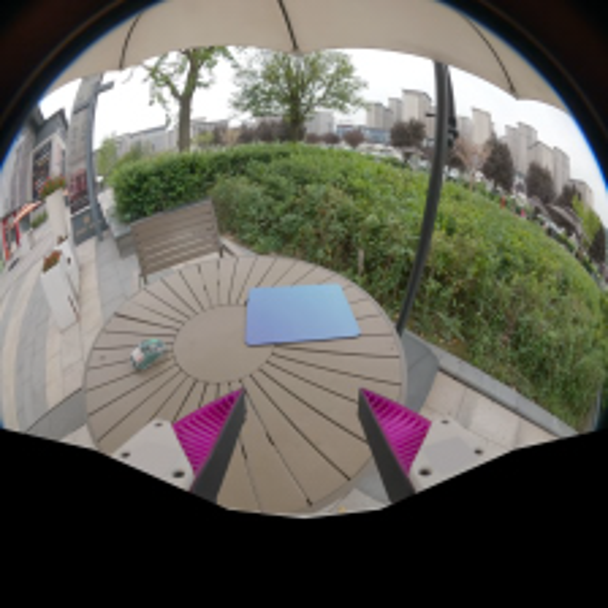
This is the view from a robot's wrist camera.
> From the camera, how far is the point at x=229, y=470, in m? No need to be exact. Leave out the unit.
0.28
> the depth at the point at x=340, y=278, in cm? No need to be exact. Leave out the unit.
73
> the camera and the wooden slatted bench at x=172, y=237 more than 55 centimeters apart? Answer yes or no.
yes
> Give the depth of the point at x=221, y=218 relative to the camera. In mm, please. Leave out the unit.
2839
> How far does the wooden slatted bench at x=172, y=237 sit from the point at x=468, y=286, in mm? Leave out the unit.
1816
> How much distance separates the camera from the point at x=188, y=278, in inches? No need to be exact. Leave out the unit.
28
